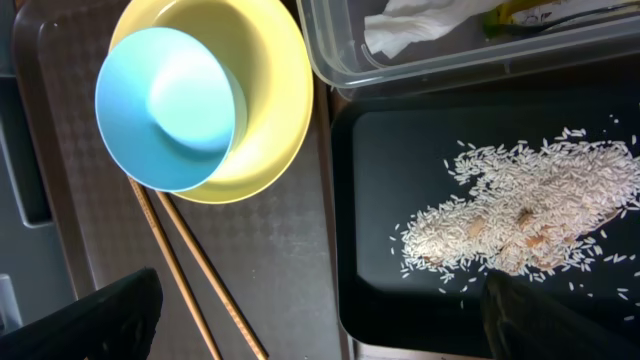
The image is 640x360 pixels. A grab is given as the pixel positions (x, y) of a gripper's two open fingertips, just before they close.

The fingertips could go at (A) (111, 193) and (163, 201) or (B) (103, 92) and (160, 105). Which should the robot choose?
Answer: B

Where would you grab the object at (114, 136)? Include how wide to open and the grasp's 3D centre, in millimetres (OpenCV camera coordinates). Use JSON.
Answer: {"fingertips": [[192, 146], [194, 204]], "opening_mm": 50, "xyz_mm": [-105, -2, 277]}

